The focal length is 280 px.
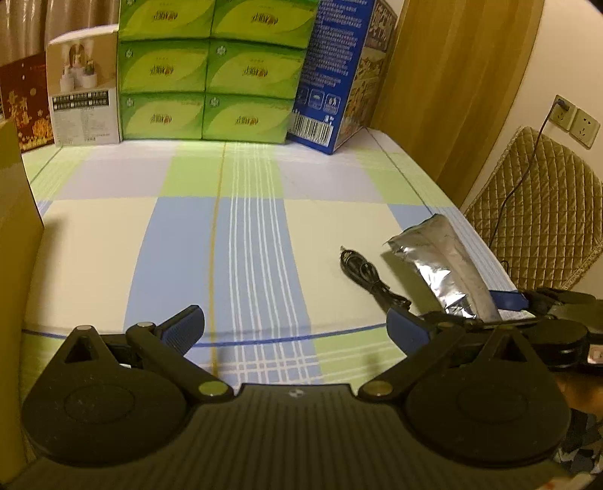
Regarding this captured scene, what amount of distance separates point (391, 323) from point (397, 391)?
72 millimetres

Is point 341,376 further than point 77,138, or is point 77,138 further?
point 77,138

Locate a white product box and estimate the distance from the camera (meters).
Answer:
(85,90), 0.276 meters

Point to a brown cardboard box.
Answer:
[14, 234]

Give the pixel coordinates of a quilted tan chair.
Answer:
(543, 218)

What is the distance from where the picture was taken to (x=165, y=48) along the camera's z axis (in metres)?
0.278

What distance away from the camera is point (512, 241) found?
0.628 meters

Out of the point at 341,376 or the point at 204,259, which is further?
the point at 204,259

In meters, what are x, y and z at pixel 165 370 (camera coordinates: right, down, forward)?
(-0.036, 0.036, 0.065)

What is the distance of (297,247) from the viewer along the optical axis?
10.89 inches

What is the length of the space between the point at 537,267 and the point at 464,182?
1.301 ft

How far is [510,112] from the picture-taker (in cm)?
65.0

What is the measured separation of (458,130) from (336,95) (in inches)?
19.87

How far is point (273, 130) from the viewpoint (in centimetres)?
41.4

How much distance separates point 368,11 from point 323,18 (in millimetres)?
67

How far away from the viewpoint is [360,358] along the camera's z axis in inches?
7.91

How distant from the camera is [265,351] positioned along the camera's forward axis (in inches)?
7.53

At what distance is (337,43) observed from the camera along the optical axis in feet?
1.081

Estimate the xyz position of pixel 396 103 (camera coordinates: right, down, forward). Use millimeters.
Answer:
(227, -316, 572)
